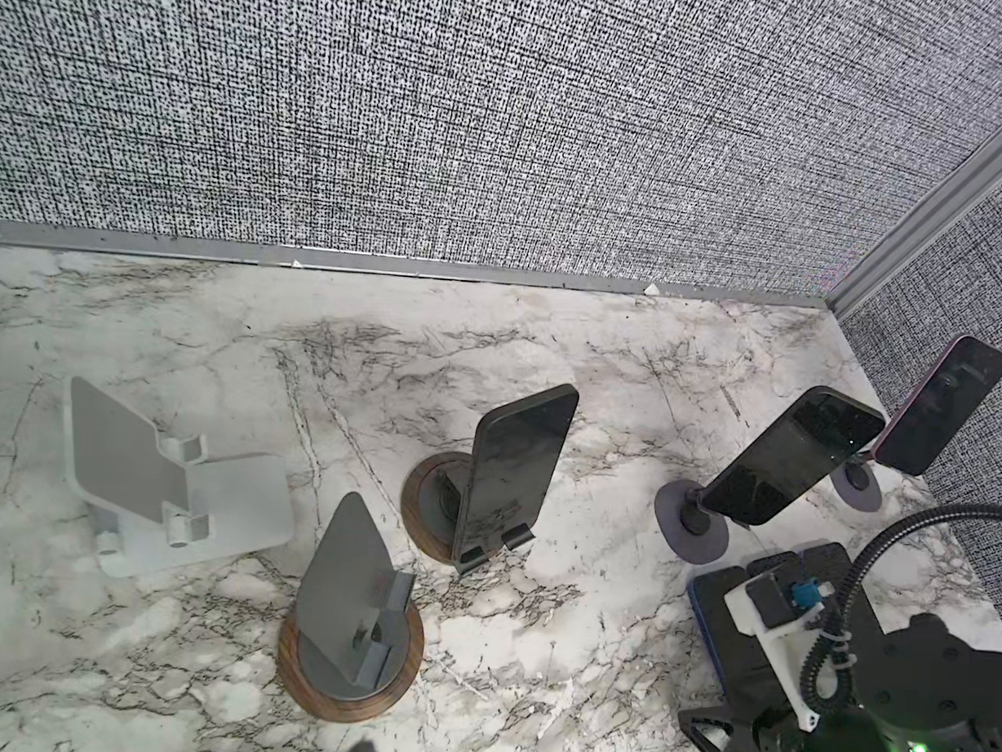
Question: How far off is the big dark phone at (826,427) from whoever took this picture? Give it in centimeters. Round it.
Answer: That's 41 cm.

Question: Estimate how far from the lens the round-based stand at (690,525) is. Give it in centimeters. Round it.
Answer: Depth: 54 cm.

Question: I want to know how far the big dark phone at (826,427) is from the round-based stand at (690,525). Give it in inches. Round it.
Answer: I get 6 in.

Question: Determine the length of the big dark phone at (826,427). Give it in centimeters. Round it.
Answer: About 14 cm.

